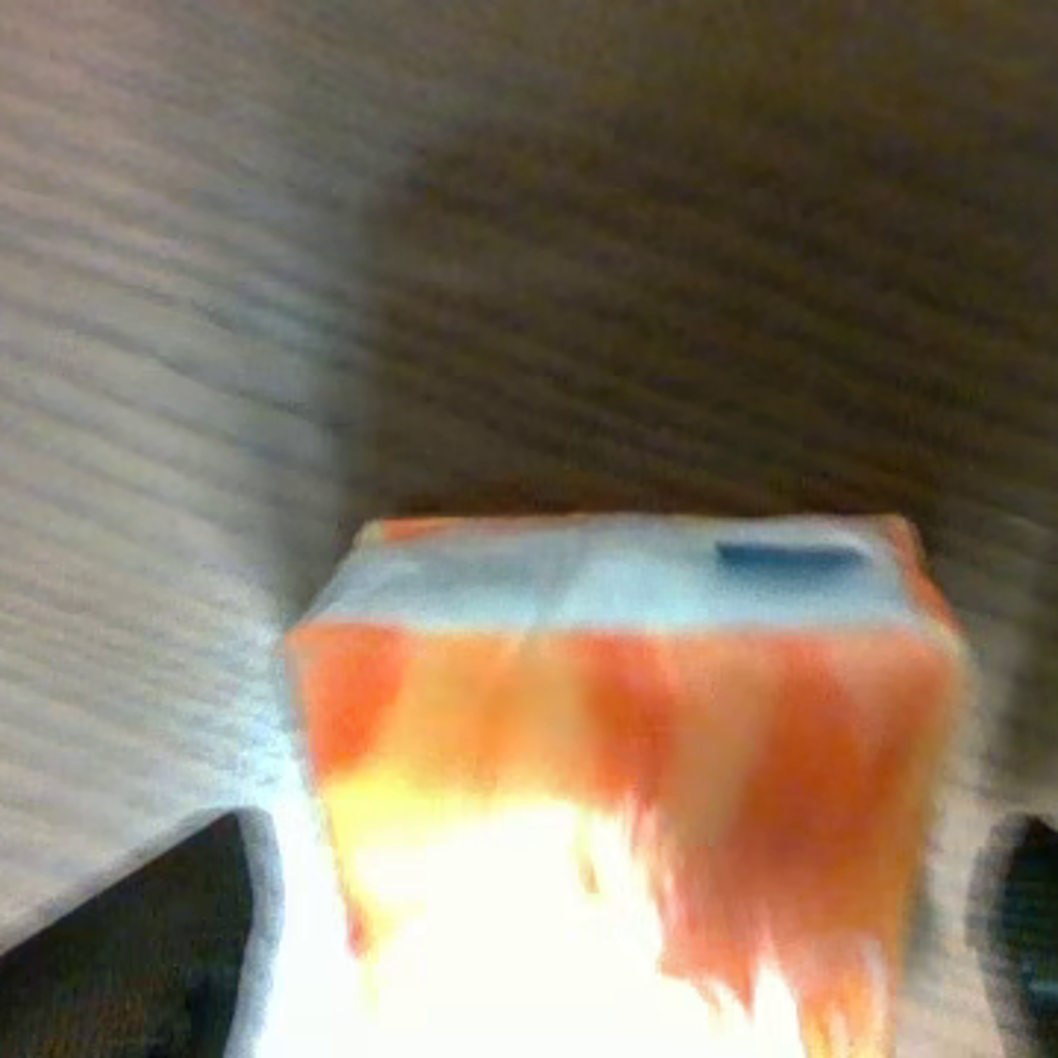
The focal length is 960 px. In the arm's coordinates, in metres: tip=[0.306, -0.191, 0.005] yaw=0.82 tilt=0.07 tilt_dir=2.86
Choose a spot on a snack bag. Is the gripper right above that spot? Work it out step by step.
Snack bag: pixel (630, 703)
Spot straight below the gripper: (611, 867)
Gap right in the picture ~ 0.002 m
Gap up in the picture ~ 0.028 m
Picture right, in the arm's axes = (cos(yaw), sin(yaw)) = (cos(0.82), sin(0.82)) = (0.682, 0.731)
Picture up, in the arm's axes = (-sin(yaw), cos(yaw)) = (-0.731, 0.682)
Move = gap right * picture right + gap up * picture up = 0.002 * (0.682, 0.731) + 0.028 * (-0.731, 0.682) = (-0.019, 0.021) m
New position = tip + move = (0.306, -0.191) + (-0.019, 0.021) = (0.287, -0.170) m
Length of the move = sqrt((-0.019)**2 + 0.021**2) = 0.028 m
Lined up (within 0.02 m)? 0.028 >= 0.02, so no
